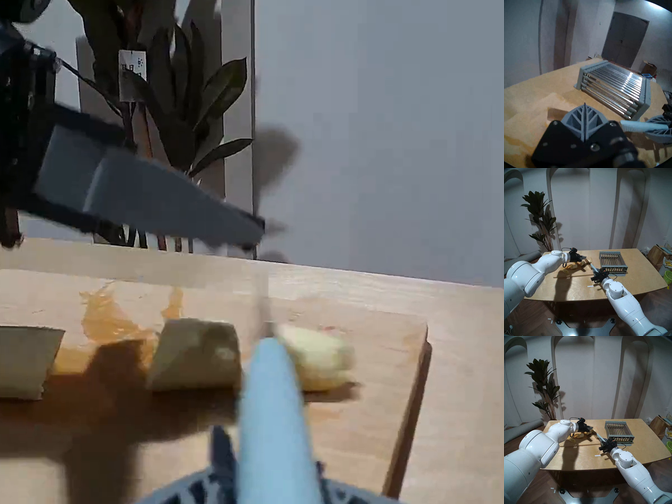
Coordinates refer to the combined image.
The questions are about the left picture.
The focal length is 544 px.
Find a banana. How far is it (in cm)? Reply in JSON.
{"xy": [8, 363], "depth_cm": 23.7}
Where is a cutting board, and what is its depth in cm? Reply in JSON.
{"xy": [15, 473], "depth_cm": 20.0}
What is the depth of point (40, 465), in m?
0.205
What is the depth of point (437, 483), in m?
0.222
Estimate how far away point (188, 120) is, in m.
1.430
